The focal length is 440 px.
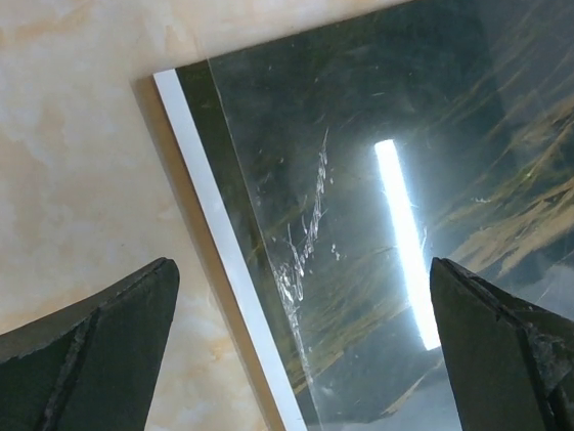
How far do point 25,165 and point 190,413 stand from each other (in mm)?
163

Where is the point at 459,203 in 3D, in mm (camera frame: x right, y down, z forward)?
(112, -8, 283)

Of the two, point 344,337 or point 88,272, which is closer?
point 88,272

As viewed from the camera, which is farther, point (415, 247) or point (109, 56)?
point (415, 247)

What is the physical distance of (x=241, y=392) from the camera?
0.264 metres

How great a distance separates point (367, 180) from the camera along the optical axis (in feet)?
0.879

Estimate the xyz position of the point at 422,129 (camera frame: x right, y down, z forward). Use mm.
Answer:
(85, -54, 273)

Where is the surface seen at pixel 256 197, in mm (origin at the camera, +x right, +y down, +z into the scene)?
(-17, -11, 254)

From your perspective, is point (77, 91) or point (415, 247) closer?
point (77, 91)

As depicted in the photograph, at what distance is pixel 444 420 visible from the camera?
293 mm

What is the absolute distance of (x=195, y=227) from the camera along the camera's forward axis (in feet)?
0.820

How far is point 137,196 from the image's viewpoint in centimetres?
24.3

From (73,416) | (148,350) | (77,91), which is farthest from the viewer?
(77,91)

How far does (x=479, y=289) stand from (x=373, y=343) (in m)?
0.181

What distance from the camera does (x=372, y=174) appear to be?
268 mm

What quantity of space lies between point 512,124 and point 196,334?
0.789ft

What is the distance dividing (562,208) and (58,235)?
12.58 inches

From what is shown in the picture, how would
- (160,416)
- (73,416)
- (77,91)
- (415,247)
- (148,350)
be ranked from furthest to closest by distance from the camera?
1. (415,247)
2. (160,416)
3. (77,91)
4. (148,350)
5. (73,416)

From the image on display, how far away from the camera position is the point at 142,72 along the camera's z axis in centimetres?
23.8

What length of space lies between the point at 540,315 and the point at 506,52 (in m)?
0.248

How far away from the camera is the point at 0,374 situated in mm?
63

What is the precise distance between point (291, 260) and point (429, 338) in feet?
0.353

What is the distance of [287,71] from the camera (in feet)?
0.827
